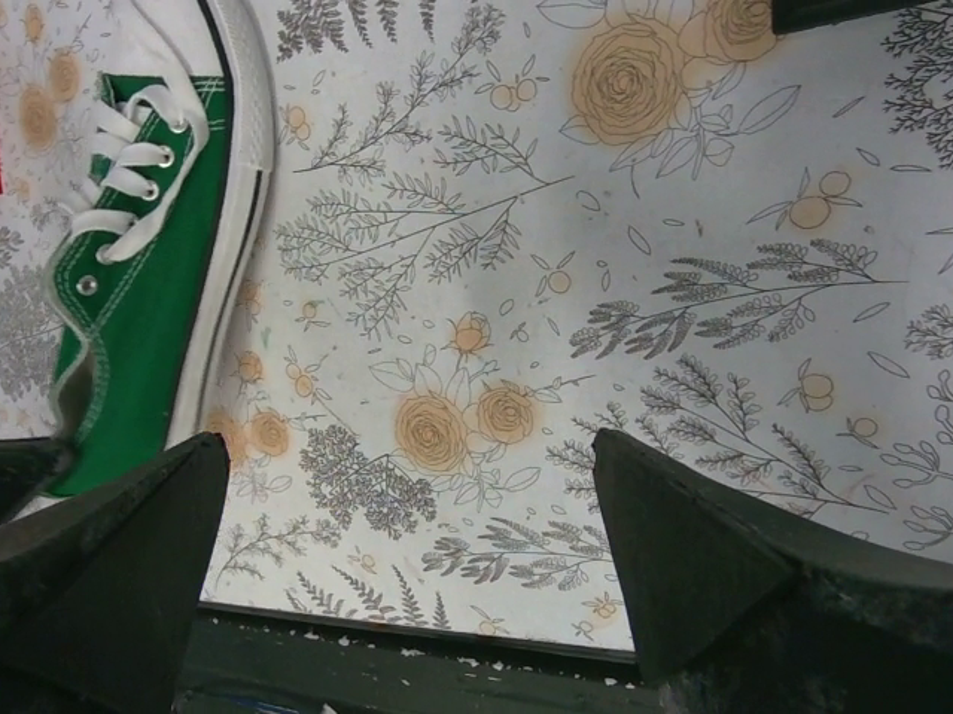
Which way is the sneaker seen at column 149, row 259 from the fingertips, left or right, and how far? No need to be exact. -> Around 5 inches to the left.
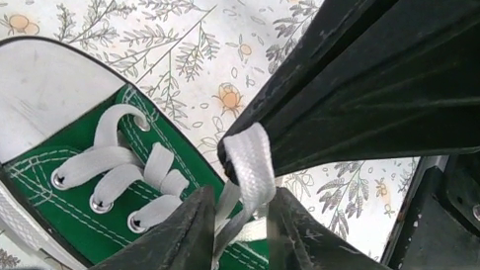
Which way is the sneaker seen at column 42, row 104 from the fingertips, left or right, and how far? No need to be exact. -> Around 3 inches to the left.
